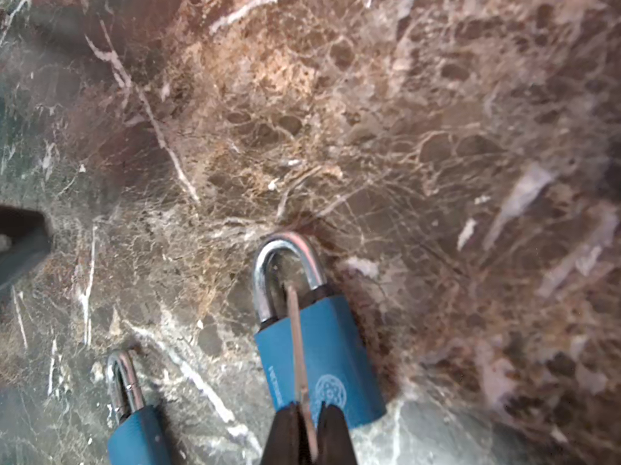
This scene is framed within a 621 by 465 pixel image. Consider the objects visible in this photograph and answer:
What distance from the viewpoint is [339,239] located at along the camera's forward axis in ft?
0.424

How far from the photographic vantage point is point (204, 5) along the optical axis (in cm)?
17.5

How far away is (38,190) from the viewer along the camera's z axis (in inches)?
11.85

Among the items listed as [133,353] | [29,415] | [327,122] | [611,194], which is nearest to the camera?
[611,194]

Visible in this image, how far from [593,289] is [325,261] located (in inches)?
2.89

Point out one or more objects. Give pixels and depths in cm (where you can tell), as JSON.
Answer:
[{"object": "key", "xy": [295, 338]}, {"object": "blue padlock", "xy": [347, 356], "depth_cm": 11.3}]

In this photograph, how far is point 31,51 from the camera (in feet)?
1.051

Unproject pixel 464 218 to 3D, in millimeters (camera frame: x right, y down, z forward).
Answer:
(41, -4, 105)

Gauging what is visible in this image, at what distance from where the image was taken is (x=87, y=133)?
24.8 cm

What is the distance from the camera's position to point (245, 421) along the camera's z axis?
15.6 centimetres

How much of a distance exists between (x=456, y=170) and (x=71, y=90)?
27.7 cm

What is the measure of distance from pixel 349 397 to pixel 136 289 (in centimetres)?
14.4

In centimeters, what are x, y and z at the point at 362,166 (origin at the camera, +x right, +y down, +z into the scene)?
(1.7, -2.0, 12.4)

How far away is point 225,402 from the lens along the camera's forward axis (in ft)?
0.537

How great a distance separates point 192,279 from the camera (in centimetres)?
17.8

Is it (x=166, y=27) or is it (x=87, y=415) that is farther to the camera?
(x=87, y=415)

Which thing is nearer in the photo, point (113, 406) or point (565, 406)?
point (565, 406)

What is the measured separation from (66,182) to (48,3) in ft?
0.487
